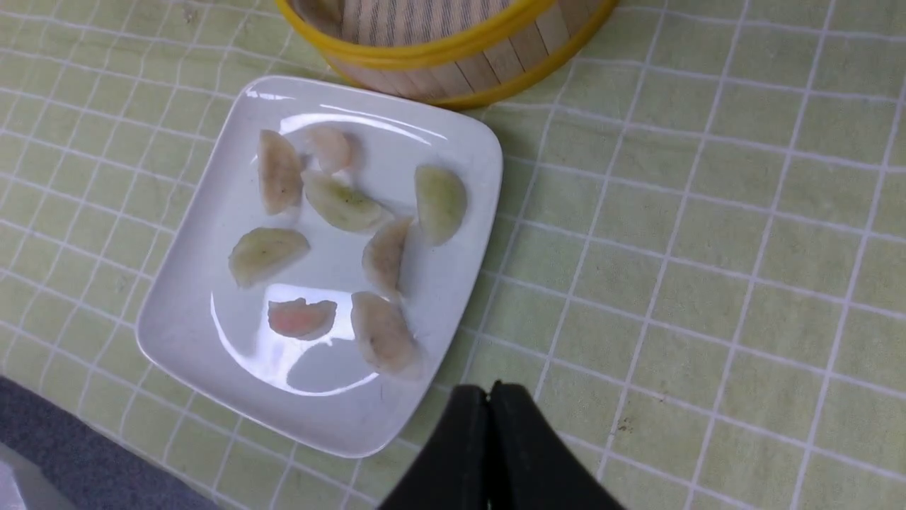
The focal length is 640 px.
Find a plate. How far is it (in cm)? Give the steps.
Location: (255, 345)
Edges: (254, 420), (397, 97)
Span in pixels = sqrt((397 - 254)**2 + (420 - 97)**2) = 353 px
True span ~ 24.4 cm
Distance from the camera = focal length * true span / span in pixels = 640 * 24.4 / 353 = 44.2 cm
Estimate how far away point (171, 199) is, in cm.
53.8
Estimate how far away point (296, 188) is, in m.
0.474
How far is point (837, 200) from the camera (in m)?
0.358
